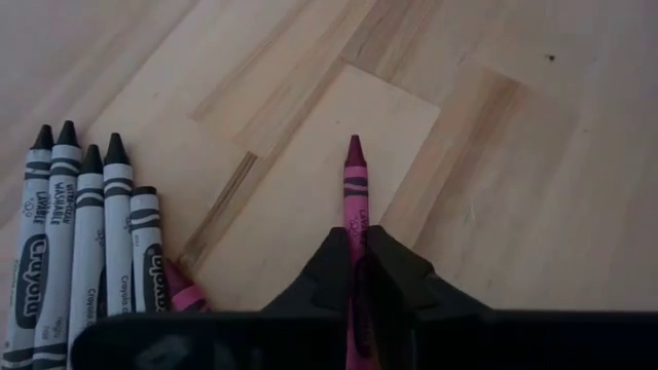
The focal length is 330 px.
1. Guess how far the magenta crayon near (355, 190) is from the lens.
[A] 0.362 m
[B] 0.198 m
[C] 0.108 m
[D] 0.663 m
[C] 0.108 m
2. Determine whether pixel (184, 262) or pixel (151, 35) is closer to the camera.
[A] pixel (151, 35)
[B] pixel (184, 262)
[B] pixel (184, 262)
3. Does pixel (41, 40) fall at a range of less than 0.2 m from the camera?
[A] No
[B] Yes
[B] Yes
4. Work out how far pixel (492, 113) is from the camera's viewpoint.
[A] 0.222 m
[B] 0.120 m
[B] 0.120 m
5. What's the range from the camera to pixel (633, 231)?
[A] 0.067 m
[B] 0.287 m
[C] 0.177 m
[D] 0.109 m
[D] 0.109 m
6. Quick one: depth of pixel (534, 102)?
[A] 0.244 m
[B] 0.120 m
[B] 0.120 m
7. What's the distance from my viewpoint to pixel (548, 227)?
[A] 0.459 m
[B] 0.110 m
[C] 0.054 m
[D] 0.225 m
[B] 0.110 m
